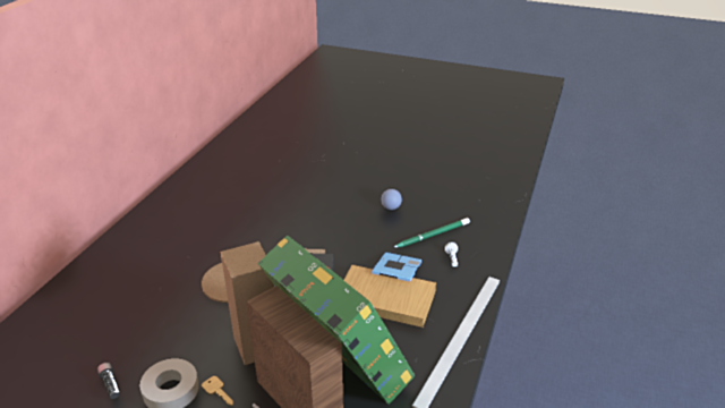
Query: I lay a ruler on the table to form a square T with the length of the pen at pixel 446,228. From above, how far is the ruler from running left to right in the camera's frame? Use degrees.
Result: 61°
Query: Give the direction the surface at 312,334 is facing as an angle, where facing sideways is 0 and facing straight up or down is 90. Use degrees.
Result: 90°
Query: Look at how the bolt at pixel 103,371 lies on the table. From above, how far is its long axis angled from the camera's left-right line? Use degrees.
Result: 58°
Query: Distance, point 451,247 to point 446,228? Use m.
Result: 0.060 metres
